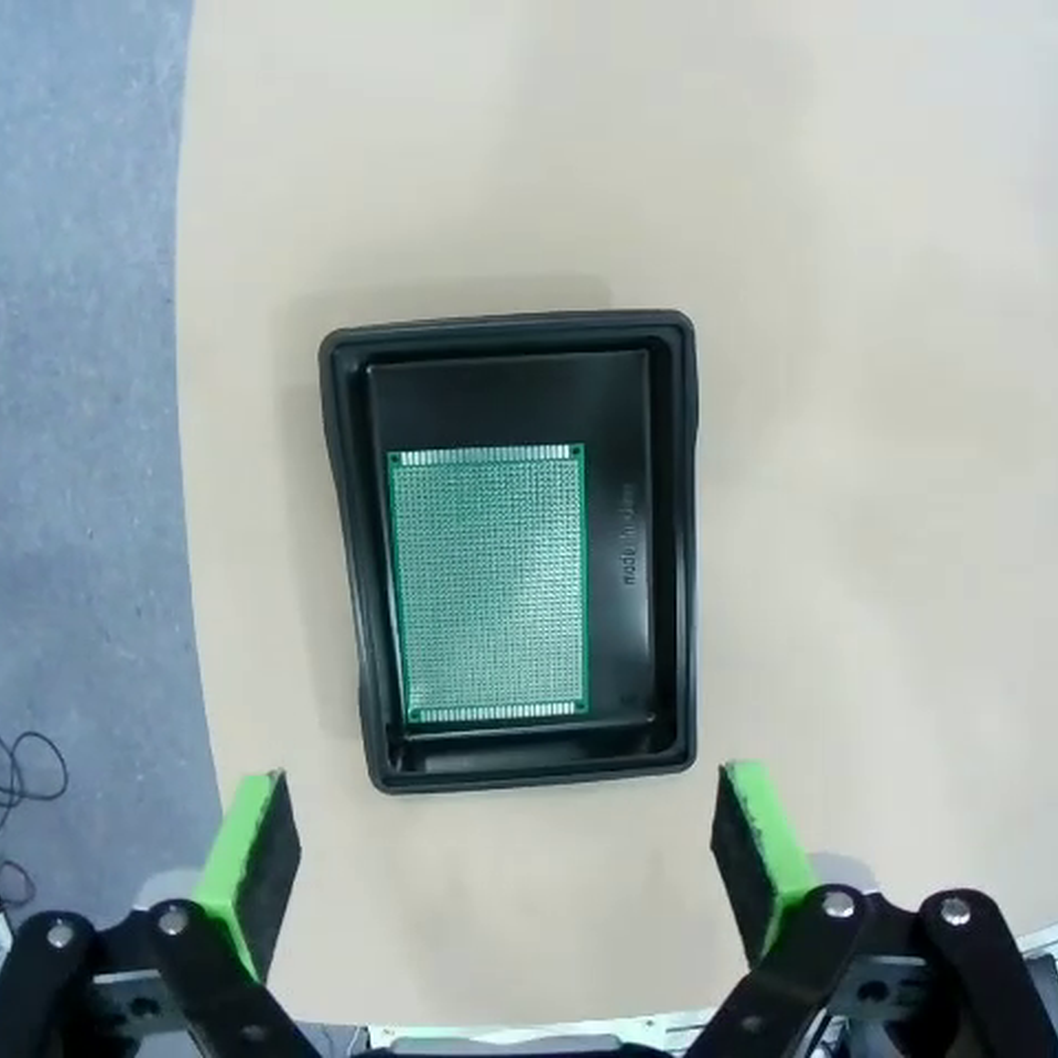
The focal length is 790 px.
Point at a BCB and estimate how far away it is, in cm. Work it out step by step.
Pixel: (488, 583)
Endpoints: (484, 449), (495, 719)
Apparent size = √((495 - 484)² + (719 - 449)²) = 270 px
Actual size ≈ 11.8 cm
Depth = focal length · actual size / apparent size = 790 · 11.8 / 270 = 34.5 cm
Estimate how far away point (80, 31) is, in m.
0.99
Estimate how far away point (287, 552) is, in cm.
32.4
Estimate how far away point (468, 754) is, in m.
0.33
